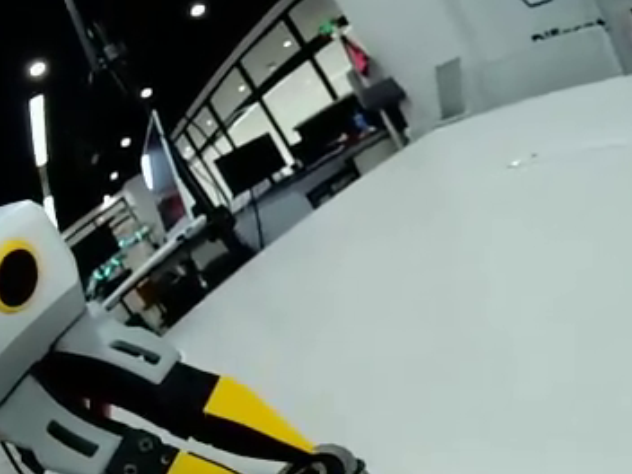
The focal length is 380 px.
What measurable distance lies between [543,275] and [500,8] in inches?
92.68

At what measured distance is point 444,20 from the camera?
1975 mm

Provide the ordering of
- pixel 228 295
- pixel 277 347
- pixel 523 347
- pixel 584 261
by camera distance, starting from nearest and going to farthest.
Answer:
1. pixel 523 347
2. pixel 584 261
3. pixel 277 347
4. pixel 228 295

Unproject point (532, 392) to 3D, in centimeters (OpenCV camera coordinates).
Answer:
(8.6, 6.0, 12.4)

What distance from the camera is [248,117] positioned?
434.3 cm

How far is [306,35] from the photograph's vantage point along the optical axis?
132.60 inches

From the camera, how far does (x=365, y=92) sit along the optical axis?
2368 mm

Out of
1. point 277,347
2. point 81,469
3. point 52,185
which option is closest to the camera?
point 81,469

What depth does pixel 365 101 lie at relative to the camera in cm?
238.5

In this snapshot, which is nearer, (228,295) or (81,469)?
(81,469)

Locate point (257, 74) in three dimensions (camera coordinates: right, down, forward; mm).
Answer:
(-673, -1837, 3957)

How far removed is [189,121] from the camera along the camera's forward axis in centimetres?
472.9

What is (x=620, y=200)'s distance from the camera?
21.0 cm

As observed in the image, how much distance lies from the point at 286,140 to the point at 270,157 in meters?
1.435

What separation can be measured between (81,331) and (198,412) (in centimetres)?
6.5

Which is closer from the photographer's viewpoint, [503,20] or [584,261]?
[584,261]

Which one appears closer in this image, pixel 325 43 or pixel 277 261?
pixel 277 261

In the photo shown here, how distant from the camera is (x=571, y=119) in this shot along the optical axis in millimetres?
479

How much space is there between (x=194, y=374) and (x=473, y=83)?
2.231m

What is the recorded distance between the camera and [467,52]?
1992mm

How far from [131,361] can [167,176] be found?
67.6cm

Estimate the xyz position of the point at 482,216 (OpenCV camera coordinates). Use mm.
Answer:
(146, -22, 314)

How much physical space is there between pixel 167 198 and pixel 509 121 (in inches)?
29.30
